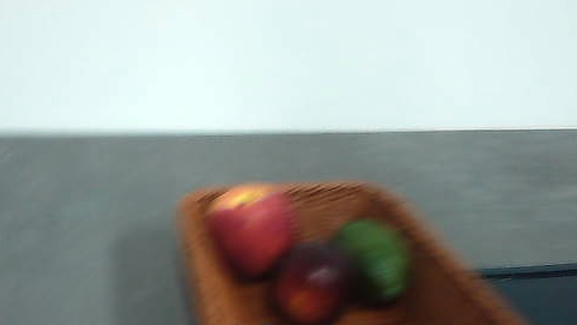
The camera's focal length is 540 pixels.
The green fruit seen at (377,247), length end to end?
(A) 684 millimeters (B) 145 millimeters (C) 67 millimeters (D) 315 millimeters
(C)

